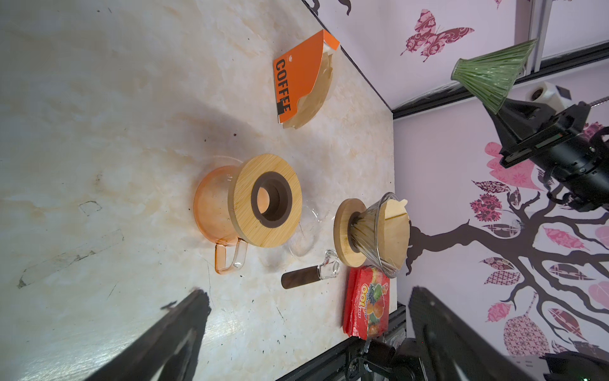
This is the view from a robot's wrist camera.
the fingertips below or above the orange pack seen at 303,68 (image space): below
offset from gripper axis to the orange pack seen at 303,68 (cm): left: 0.2; up: 8.6
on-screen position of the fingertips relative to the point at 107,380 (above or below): above
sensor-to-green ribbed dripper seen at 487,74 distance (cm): 30.9
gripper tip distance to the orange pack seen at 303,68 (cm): 34.4
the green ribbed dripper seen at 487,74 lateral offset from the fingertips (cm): right: 26.6
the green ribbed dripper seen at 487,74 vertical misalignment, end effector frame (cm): up: 7.9
